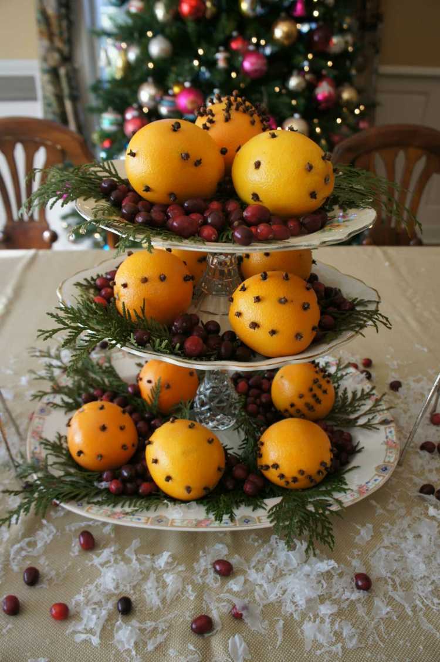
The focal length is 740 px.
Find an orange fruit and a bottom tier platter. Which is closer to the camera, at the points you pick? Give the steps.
Orange fruit: pixel (172, 161), depth ≈ 57.8 cm
Bottom tier platter: pixel (196, 513), depth ≈ 64.8 cm
Comparison: 57.8 < 64.8
Closer: orange fruit
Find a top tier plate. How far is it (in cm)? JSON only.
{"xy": [319, 239], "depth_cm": 55.8}
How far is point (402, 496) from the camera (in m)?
0.69
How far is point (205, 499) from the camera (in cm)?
66.0
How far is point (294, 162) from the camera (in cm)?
56.6
